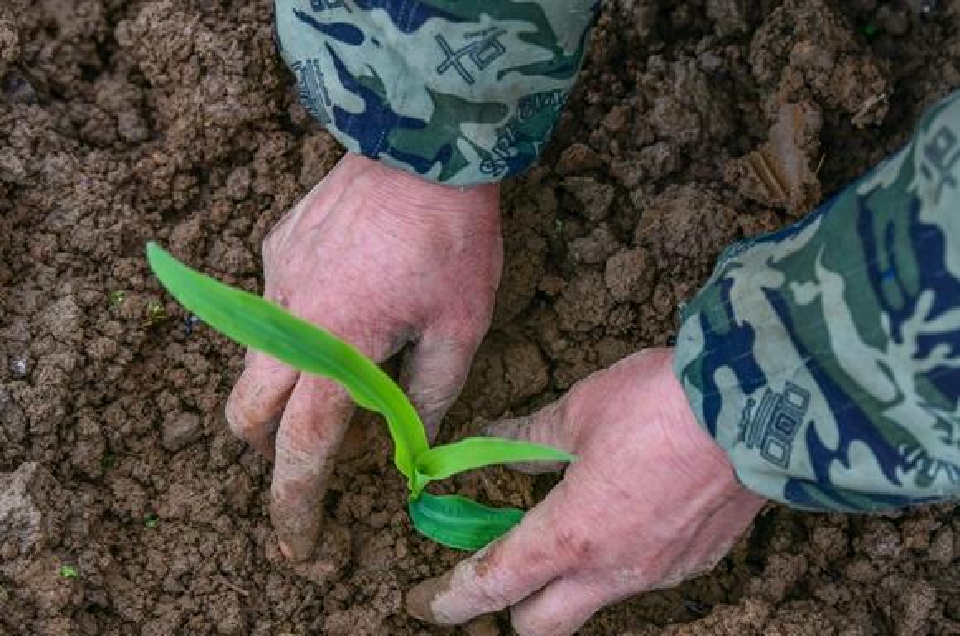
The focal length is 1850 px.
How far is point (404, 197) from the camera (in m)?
0.751
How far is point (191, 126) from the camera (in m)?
0.844
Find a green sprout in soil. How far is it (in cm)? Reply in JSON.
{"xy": [369, 396], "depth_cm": 68.7}
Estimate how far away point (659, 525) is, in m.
0.712
